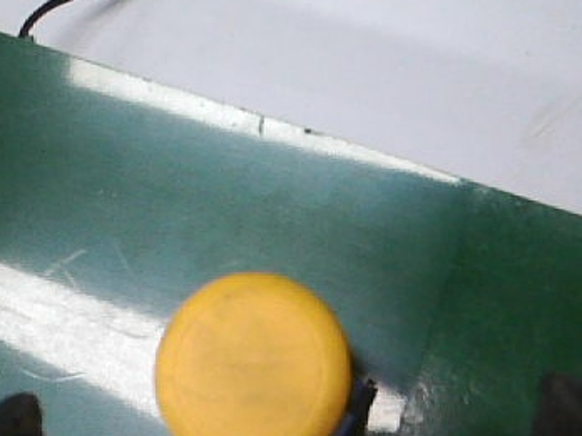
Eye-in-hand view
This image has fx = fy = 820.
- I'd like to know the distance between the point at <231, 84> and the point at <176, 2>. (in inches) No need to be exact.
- approx. 2 inches
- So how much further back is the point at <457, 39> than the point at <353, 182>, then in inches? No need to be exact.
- approx. 3 inches
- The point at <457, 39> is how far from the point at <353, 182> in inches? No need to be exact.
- approx. 4 inches
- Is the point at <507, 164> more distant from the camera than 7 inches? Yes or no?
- yes
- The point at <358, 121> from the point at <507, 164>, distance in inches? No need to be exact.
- approx. 2 inches
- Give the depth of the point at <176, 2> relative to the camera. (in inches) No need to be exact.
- approx. 13 inches
